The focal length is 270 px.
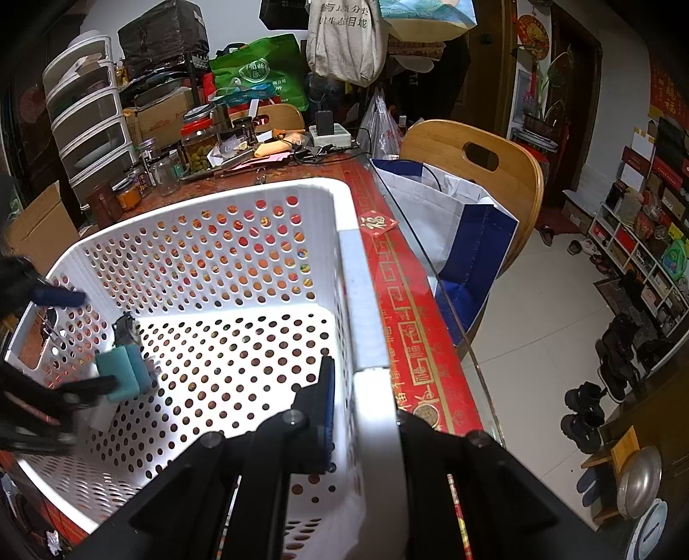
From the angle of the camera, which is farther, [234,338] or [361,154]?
[361,154]

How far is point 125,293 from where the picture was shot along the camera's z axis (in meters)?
0.249

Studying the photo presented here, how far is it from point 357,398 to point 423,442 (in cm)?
2.7

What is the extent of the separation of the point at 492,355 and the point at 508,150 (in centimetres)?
96.6

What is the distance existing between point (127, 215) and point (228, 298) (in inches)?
23.99

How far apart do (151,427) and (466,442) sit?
0.267 meters

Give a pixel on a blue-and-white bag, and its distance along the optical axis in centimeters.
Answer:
(456, 232), 49.6 centimeters

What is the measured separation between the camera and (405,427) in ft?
0.267

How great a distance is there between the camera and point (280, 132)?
65.5 centimetres

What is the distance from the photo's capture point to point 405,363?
23.4 cm

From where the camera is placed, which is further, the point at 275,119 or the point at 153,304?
the point at 275,119

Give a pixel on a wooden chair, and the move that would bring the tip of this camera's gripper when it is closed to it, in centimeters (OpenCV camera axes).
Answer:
(479,172), offset (33.5, -33.7, 41.0)

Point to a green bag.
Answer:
(259,73)

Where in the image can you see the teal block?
(123, 371)

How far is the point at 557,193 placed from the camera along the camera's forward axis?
191.4 centimetres

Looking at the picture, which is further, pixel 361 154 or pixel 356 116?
pixel 356 116

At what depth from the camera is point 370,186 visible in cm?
49.4

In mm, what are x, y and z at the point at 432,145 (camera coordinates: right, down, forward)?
(254, -422, 630)

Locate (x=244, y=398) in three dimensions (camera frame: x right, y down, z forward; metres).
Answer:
(-0.087, 0.092, 0.211)

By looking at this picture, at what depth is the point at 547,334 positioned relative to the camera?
1142 millimetres

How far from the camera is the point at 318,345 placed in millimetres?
239
